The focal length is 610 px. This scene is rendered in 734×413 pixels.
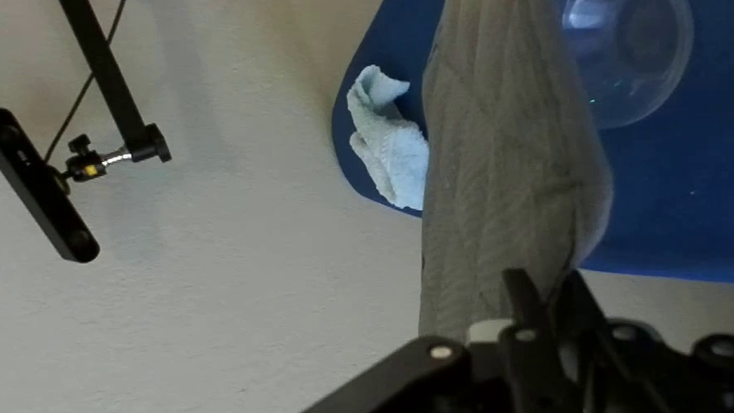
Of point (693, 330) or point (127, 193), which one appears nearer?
point (127, 193)

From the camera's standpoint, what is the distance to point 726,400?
0.336 ft

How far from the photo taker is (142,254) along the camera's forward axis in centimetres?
78.2

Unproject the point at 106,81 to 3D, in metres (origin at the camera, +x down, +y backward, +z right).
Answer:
(-0.132, -0.689, -0.274)

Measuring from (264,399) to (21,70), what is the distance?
0.490 metres

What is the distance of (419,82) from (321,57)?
323 mm

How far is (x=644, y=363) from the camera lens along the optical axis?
10.8cm

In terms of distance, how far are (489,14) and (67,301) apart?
690 mm

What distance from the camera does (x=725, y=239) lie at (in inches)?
13.13

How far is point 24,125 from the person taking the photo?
0.753 meters

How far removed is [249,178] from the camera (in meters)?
0.834

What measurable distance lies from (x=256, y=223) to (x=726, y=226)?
0.613 metres

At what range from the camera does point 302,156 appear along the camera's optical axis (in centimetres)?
86.0

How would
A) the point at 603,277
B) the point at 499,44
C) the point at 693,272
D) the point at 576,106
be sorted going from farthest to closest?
the point at 603,277
the point at 693,272
the point at 499,44
the point at 576,106

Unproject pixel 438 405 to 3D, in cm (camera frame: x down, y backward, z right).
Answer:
(3.8, -11.3, 1.4)

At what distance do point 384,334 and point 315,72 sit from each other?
0.387 metres

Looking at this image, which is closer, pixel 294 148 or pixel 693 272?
pixel 693 272

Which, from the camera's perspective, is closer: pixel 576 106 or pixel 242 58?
pixel 576 106

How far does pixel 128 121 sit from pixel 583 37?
52.3cm

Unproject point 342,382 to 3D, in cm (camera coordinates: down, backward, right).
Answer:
(24.5, -84.3, -3.4)

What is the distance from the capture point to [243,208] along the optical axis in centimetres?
82.7

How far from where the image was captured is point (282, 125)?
33.72 inches

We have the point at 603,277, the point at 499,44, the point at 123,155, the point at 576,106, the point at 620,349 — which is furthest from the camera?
the point at 603,277
